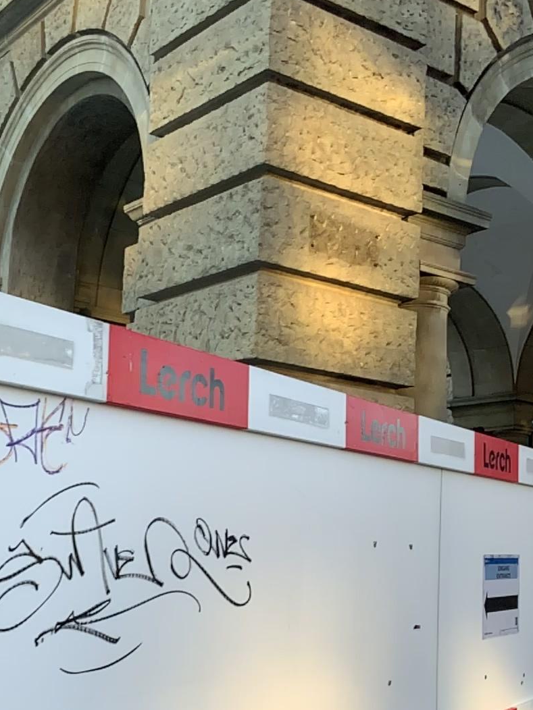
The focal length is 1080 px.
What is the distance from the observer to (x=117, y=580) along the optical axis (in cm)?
203

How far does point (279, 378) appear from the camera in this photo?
261cm

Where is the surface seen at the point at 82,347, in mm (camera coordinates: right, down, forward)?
(-330, -12, 1936)

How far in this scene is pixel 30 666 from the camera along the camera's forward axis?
5.95 feet

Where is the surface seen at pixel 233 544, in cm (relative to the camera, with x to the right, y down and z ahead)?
(-7, 43, 241)

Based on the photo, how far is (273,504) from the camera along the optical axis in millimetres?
2570

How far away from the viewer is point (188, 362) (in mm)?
2284

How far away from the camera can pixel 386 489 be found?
3.09m

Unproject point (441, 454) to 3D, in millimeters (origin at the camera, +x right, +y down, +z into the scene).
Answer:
(556, 315, 3407)

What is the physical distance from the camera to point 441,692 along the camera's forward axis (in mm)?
3390

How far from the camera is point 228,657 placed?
2367mm

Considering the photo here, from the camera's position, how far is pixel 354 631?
2.90 meters
